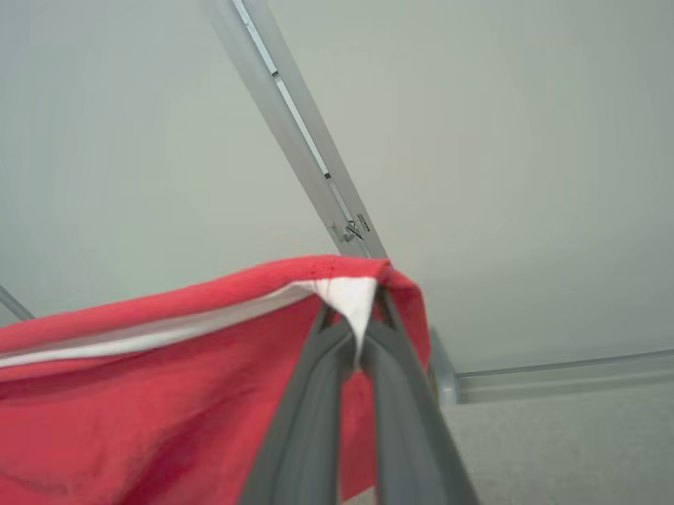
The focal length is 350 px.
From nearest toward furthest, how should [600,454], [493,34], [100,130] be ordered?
[600,454] < [493,34] < [100,130]

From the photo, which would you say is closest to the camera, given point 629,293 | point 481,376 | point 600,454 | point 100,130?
point 600,454

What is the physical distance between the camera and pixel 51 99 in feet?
1.94

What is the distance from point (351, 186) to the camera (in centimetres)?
55.6

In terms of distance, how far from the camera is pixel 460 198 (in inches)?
20.51

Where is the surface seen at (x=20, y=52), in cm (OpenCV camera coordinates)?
(-52.9, -33.6, 55.5)

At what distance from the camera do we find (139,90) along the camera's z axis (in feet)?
1.79

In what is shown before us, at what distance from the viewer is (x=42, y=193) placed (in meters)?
0.71

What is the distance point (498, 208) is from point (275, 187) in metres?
0.35

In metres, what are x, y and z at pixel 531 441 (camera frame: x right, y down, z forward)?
(0.184, 0.180, 0.319)

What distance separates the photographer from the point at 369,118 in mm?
492

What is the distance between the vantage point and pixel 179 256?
714 millimetres

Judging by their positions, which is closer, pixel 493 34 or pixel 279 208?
pixel 493 34

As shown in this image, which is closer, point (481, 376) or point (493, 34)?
point (493, 34)

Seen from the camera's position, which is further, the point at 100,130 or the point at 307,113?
the point at 100,130

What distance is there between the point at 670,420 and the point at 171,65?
0.73 m

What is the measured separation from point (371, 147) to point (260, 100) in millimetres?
179

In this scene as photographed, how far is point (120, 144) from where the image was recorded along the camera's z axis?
0.61 m

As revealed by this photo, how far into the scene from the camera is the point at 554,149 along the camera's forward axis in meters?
0.45

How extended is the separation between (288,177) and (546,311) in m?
0.50

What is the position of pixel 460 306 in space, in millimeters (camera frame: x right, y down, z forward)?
(228, 100, 635)

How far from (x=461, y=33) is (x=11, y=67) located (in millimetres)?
736

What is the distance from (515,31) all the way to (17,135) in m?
0.86
